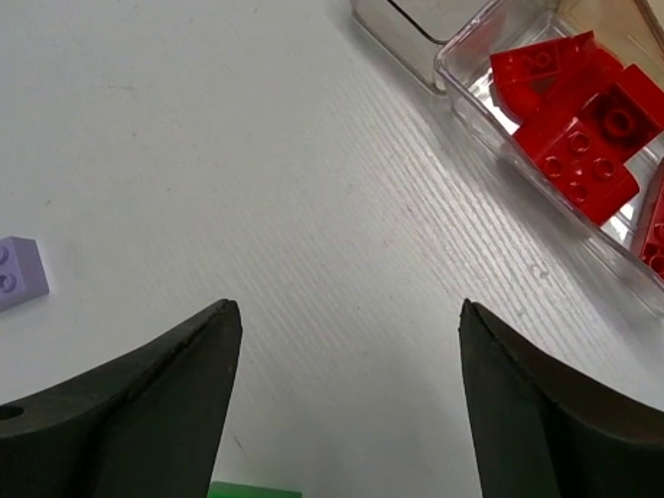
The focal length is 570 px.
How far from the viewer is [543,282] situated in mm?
275

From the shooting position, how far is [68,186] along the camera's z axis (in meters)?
0.329

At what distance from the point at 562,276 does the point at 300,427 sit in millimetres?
153

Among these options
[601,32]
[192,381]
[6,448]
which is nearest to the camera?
[6,448]

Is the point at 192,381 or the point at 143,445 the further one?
the point at 192,381

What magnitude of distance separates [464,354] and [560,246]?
0.510 ft

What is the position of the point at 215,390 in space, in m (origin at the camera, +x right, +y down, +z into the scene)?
(-0.026, 0.032, 0.131)

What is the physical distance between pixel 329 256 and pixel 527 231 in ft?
0.334

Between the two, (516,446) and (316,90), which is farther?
(316,90)

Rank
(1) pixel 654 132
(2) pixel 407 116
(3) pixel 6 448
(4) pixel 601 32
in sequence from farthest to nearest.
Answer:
(2) pixel 407 116
(4) pixel 601 32
(1) pixel 654 132
(3) pixel 6 448

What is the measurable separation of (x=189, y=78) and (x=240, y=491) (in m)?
0.222

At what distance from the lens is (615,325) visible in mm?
267

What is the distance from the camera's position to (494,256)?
281mm

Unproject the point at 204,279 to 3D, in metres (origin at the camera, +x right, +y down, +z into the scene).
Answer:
(-0.068, 0.016, 0.308)

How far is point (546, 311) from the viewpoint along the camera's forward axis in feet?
0.898

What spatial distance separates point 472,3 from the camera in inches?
11.69

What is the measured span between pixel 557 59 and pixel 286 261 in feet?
0.549

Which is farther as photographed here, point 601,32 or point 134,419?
point 601,32

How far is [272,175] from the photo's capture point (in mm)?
307

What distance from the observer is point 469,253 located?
0.284 metres

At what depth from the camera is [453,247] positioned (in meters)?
0.285

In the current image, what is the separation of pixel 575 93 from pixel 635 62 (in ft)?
0.115

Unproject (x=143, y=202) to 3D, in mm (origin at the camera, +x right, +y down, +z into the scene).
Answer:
(-103, -25, 319)
